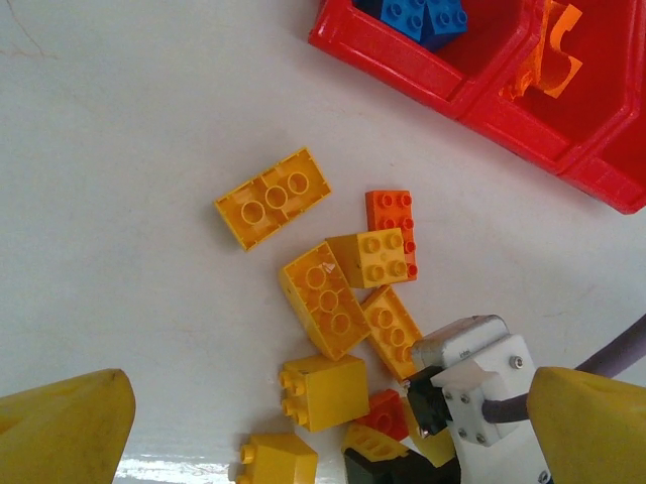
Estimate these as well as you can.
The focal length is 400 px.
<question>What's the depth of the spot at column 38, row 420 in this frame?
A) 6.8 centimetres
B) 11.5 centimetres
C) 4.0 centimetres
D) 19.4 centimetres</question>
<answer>A</answer>
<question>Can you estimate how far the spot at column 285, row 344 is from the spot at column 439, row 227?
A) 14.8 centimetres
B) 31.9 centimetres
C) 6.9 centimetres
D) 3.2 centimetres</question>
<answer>A</answer>
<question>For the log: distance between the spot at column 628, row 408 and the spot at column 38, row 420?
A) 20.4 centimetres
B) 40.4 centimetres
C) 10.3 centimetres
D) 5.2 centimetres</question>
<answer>C</answer>
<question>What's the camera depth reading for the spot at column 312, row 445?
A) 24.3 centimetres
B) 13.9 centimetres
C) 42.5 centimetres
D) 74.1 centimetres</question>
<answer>A</answer>
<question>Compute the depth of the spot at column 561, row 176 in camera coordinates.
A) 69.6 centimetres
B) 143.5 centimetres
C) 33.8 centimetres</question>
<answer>C</answer>
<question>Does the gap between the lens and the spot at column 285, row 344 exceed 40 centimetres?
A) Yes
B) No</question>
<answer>B</answer>
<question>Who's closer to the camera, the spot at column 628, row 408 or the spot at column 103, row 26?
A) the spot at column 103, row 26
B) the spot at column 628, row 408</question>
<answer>B</answer>
